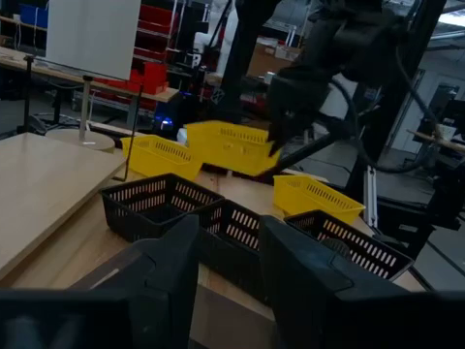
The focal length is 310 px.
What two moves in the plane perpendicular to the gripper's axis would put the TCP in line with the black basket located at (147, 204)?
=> left 105 mm; down 160 mm
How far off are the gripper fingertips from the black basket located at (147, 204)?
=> 415 mm
